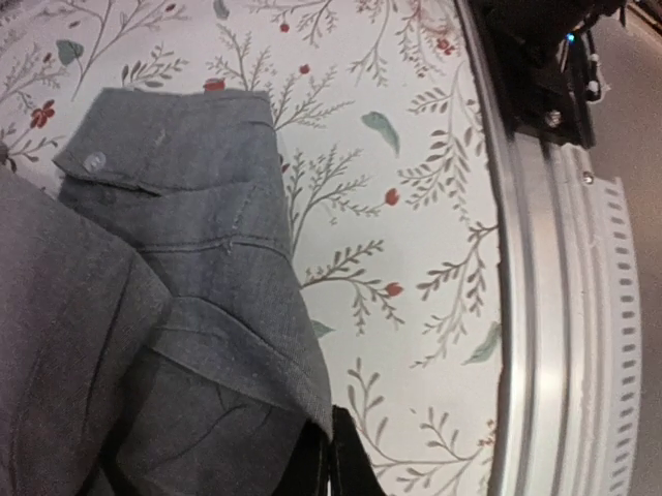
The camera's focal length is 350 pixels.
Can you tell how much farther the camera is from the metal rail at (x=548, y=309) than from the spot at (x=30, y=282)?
around 5.1 cm
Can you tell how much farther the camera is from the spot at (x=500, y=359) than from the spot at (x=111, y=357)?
around 3.7 cm
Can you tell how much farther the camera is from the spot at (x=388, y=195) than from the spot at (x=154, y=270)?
around 3.2 cm
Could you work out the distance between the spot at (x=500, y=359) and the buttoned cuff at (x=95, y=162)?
around 21.9 cm
